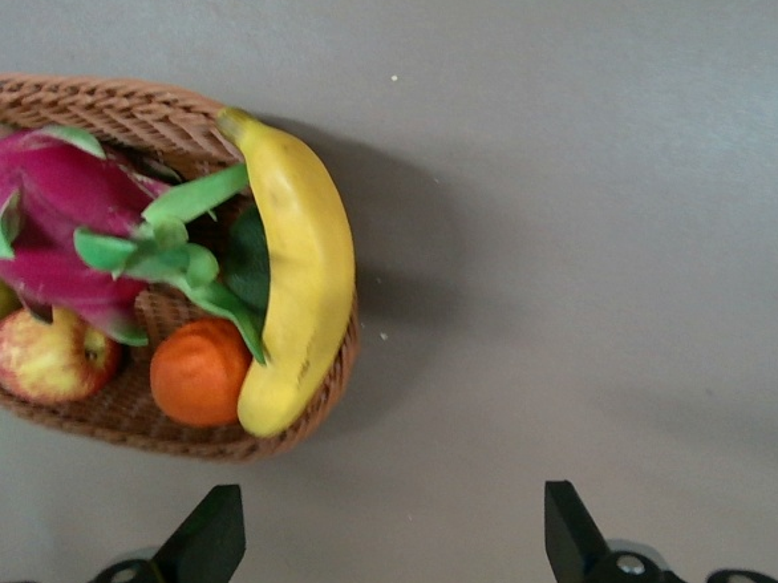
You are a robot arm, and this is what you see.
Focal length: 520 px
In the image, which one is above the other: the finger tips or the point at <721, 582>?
In the image, the finger tips are above the point at <721, 582>.
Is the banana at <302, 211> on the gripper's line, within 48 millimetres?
No.
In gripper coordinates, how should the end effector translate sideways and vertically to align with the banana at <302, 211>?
The in-plane displacement from the gripper axis to the banana at <302, 211> amounts to 48 millimetres left and 95 millimetres up.
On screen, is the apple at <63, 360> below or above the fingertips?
The apple at <63, 360> appears above the fingertips in the frame.
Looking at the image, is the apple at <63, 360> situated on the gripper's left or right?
Relative to my fingers, the apple at <63, 360> is on my left.
